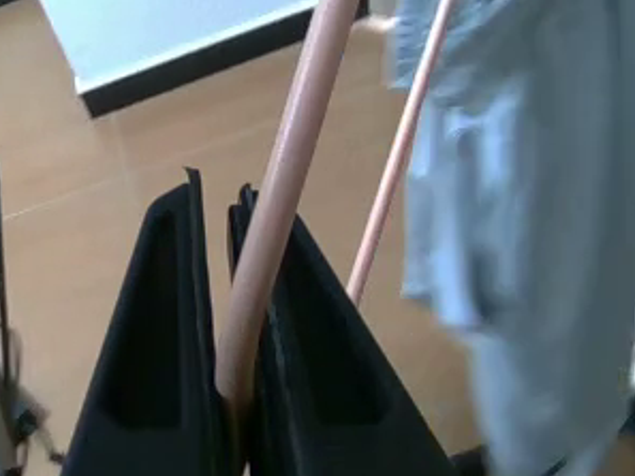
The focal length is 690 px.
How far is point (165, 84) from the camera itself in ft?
5.947

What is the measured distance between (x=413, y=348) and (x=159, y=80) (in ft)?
3.285

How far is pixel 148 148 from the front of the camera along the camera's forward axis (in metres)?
1.687

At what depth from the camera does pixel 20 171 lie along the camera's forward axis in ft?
5.622

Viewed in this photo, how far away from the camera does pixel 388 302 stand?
4.332 ft

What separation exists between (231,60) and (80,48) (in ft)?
1.330

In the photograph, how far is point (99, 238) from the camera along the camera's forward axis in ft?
5.024

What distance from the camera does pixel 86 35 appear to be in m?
1.634

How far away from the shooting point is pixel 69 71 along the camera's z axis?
1.941m

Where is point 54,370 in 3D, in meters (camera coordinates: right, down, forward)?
(-0.529, 0.271, 1.331)

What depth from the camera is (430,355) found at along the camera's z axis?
1.241 meters

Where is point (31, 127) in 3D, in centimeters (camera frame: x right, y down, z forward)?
(-79.2, -31.2, 181.7)

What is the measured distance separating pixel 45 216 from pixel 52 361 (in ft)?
1.366

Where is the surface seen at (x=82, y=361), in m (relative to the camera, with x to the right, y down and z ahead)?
(-0.470, 0.252, 1.333)

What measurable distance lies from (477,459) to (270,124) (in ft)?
2.945

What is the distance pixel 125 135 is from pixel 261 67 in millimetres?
398

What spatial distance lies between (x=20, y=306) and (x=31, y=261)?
0.405ft

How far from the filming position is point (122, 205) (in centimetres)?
158.1
